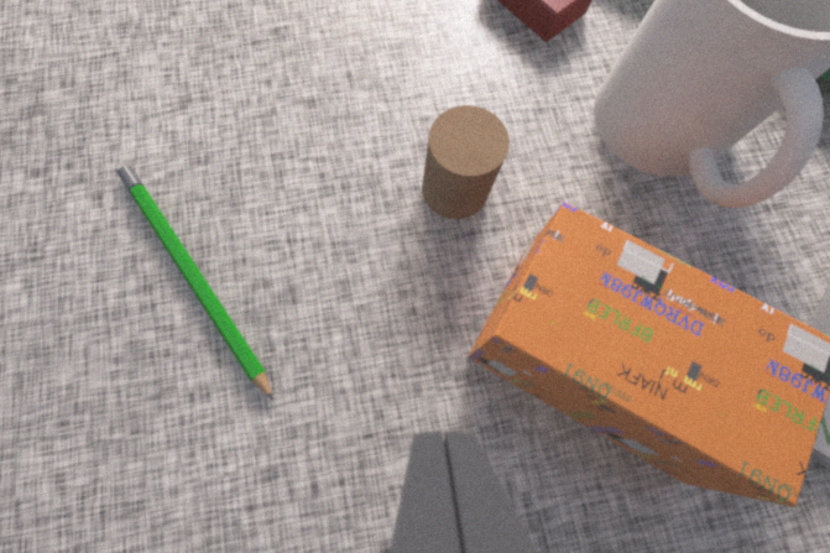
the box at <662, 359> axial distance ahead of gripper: 6.8 cm
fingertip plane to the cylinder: 13.0 cm
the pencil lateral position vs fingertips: left 9.8 cm
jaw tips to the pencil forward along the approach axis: 13.4 cm
